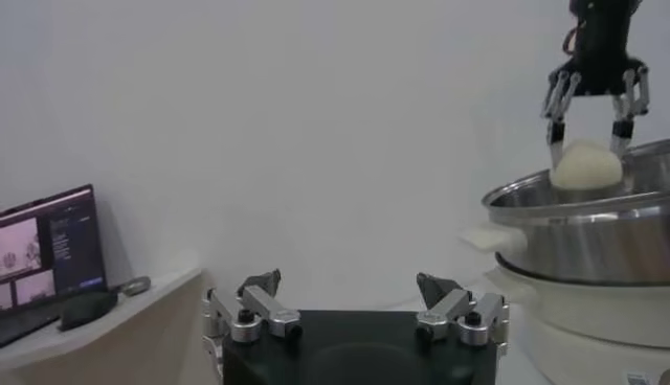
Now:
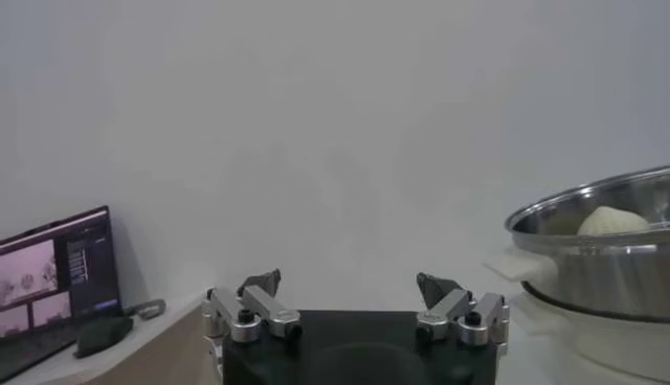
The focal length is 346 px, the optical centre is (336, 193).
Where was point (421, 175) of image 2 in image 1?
[405, 156]
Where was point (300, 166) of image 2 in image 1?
[286, 147]
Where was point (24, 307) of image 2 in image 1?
[7, 285]
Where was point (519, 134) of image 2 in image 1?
[502, 117]
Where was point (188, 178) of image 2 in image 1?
[174, 157]
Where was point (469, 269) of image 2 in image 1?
[450, 249]
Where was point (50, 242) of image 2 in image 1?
[33, 220]
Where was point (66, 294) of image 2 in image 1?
[50, 272]
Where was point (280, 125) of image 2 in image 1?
[266, 105]
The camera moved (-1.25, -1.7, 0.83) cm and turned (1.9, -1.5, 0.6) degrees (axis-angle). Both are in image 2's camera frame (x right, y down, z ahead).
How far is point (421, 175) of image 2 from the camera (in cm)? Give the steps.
Match in image 1: (405, 156)
Lens distortion: small
With the camera's turn undone = (405, 156) rotated by (-1.9, 1.5, -0.6) degrees = (414, 167)
Disparity in y = 167 - 175 = -8 px, too small to triangulate
Estimated depth ~ 70.8 cm
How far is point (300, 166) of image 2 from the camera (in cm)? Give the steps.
Match in image 1: (286, 147)
Lens distortion: small
With the camera's turn undone = (286, 147) rotated by (-1.9, 1.5, -0.6) degrees = (295, 159)
Disparity in y = 159 - 166 = -7 px, too small to triangulate
Estimated depth ~ 73.2 cm
